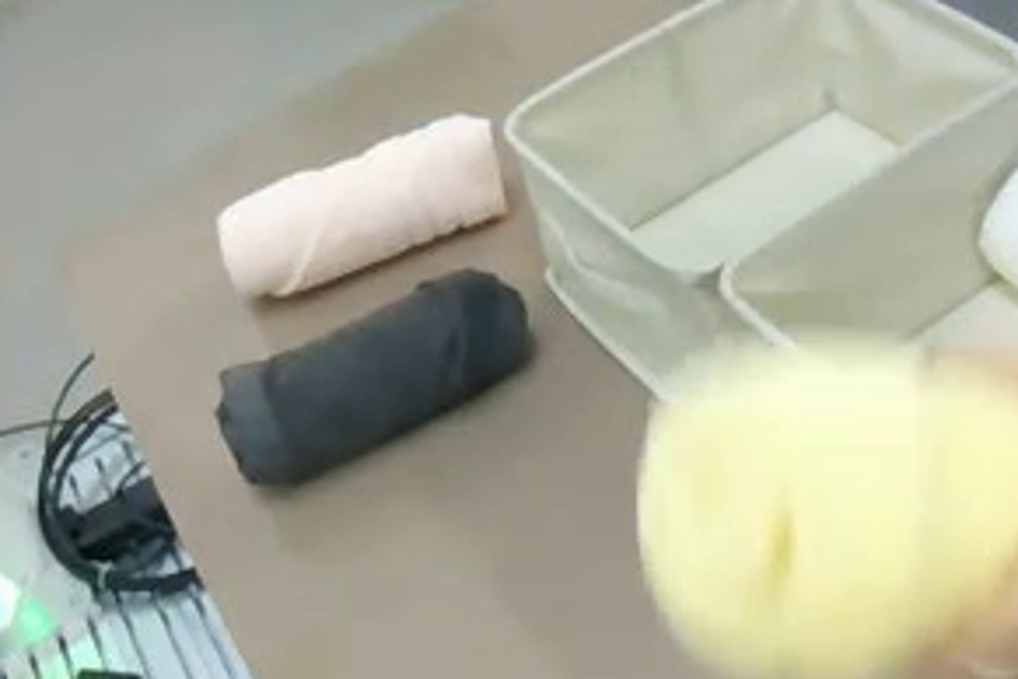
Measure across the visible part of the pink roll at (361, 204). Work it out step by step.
Actual size ≈ 7.8 cm
Opposite edges: (345, 162), (382, 260)
Size in the image = √((382 - 345)² + (260 - 162)²) = 105 px
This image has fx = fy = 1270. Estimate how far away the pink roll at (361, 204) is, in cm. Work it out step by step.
Distance = focal length · actual size / size in the image = 1270 · 7.8 / 105 = 94.3 cm
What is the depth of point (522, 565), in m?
0.738
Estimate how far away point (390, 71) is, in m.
1.145
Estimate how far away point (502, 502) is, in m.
0.774
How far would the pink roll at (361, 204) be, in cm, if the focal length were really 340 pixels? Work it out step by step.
Distance = focal length · actual size / size in the image = 340 · 7.8 / 105 = 25.3 cm
